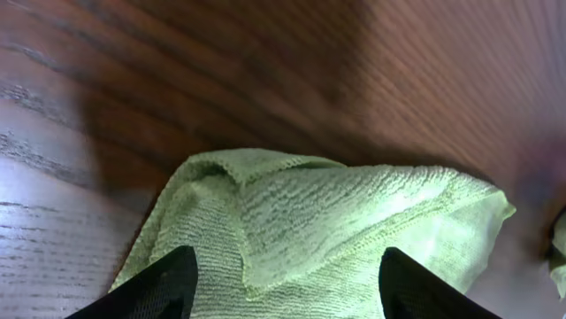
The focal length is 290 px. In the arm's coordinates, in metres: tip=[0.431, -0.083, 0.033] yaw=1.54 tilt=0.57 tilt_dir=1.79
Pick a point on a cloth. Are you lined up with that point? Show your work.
Cloth: pixel (289, 220)
Spot straight below the gripper: (263, 241)
Offset right in the picture ≈ 0.013 m
Offset up in the picture ≈ 0.004 m
Picture right, in the arm's axes = (cos(yaw), sin(yaw)) = (cos(1.54), sin(1.54)) = (0.031, 1.000)
Picture up, in the arm's axes = (-sin(yaw), cos(yaw)) = (-1.000, 0.031)
Move = offset right × picture right + offset up × picture up = 0.013 × (0.031, 1.000) + 0.004 × (-1.000, 0.031) = (-0.004, 0.013) m
Target = tip + move = (0.431, -0.083) + (-0.004, 0.013) = (0.427, -0.070) m
Distance to move = √((-0.004)² + 0.013²) = 0.014 m
Lined up (within 0.02 m)? 0.014 < 0.02, so yes
